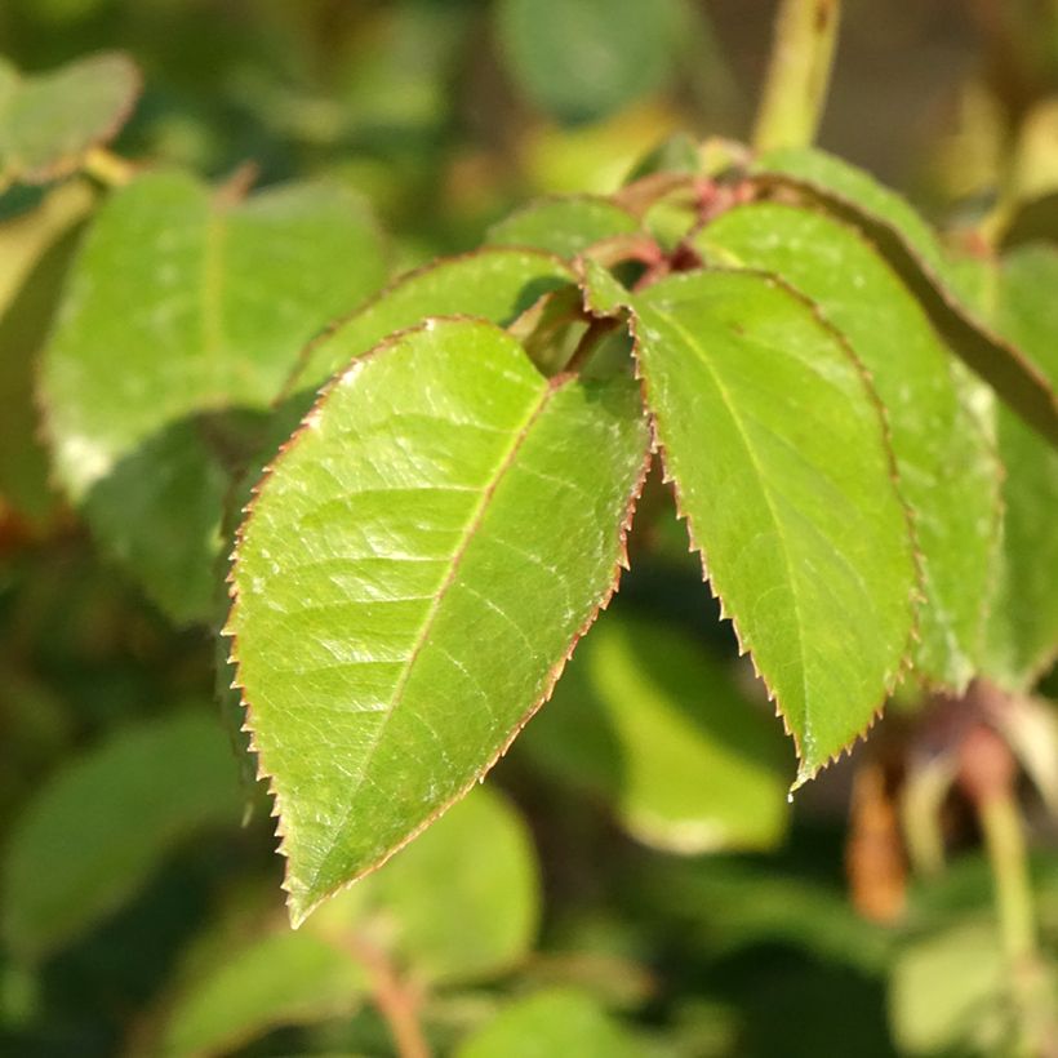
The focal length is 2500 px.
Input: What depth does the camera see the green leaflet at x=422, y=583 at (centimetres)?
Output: roughly 19.0 centimetres
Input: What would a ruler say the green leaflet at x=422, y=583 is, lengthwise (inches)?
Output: roughly 1.8 inches
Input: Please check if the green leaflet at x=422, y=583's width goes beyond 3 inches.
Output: no
